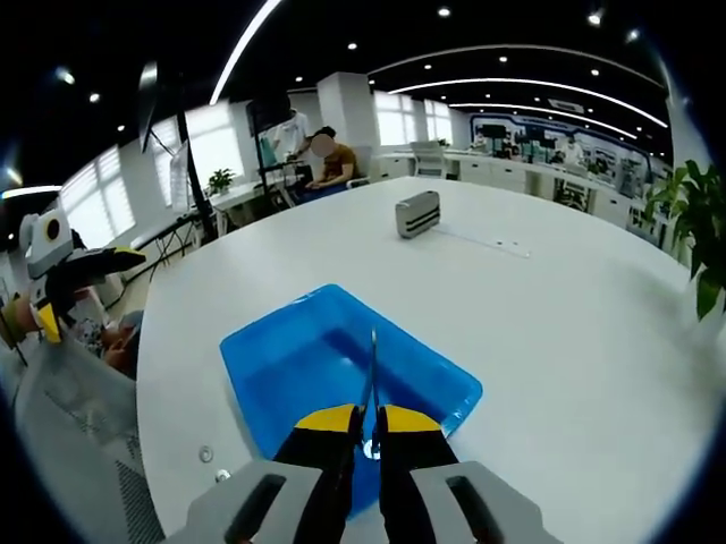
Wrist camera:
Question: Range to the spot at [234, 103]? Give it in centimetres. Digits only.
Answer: 272.9

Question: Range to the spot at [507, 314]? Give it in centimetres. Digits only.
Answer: 23.4

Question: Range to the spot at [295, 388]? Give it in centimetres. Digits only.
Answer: 18.9

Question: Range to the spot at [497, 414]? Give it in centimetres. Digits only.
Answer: 14.6

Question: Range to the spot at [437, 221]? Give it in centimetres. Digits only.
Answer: 45.8

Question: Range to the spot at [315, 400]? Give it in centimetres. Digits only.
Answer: 17.7

